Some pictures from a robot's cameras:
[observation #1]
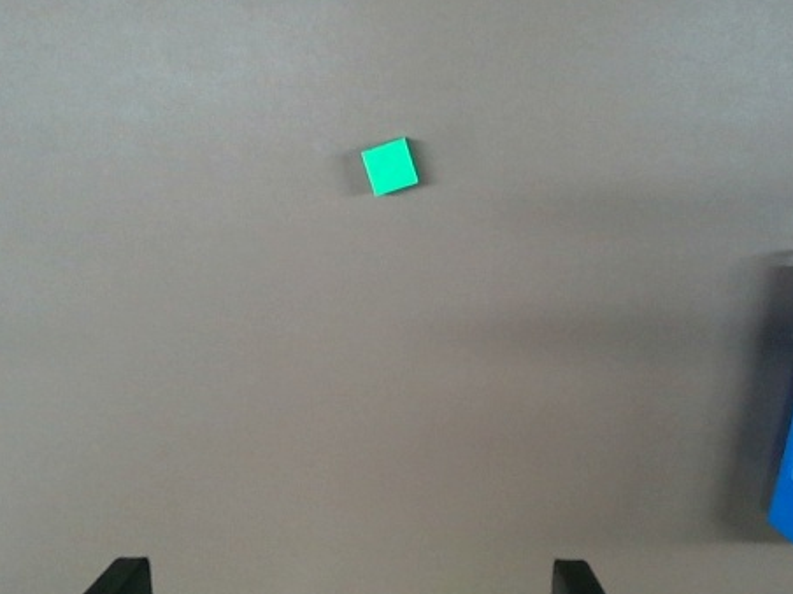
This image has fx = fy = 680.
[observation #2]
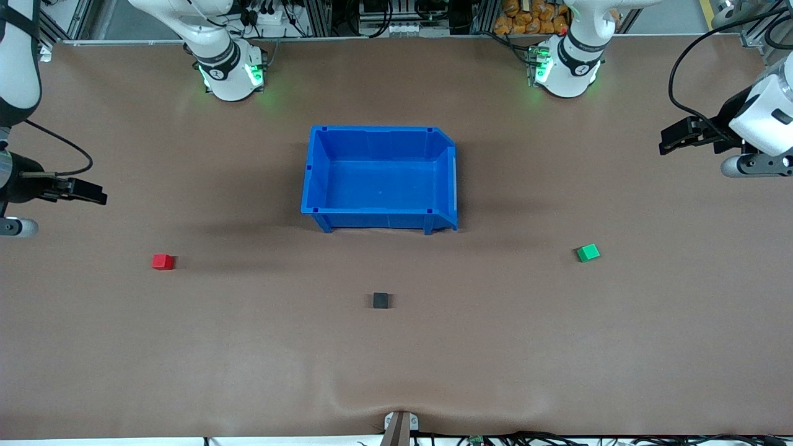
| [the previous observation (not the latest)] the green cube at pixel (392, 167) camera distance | 512 mm. |
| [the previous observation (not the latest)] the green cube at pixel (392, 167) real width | 38 mm. |
